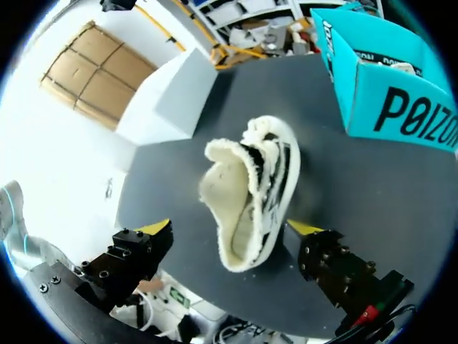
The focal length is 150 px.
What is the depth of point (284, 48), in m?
1.032
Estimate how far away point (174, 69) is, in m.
0.449
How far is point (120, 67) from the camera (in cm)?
89.2
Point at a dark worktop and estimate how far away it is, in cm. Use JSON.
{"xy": [343, 194], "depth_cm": 18.2}
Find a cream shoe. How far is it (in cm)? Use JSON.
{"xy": [254, 190], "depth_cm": 14.0}
